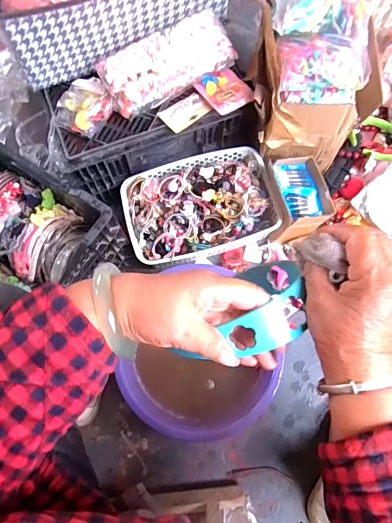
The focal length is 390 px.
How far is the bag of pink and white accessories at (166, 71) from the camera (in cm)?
68.4
